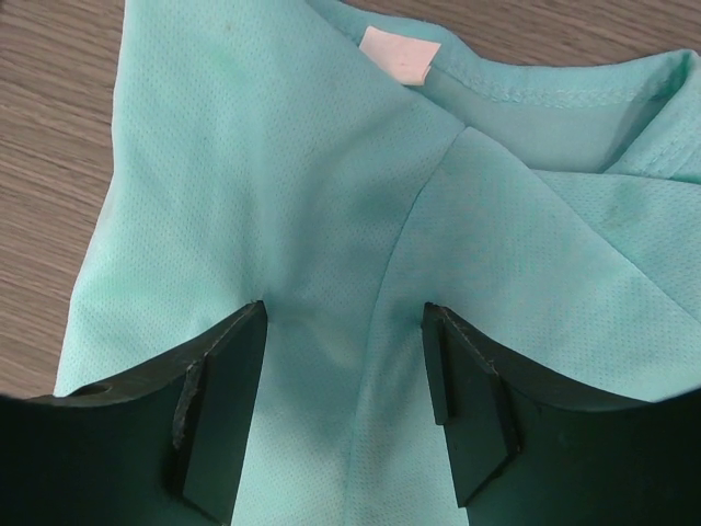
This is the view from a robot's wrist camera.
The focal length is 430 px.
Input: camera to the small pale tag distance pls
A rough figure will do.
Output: 14cm.
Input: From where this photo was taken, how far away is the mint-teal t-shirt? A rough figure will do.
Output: 14cm.
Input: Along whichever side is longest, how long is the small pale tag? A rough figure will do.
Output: 2cm.
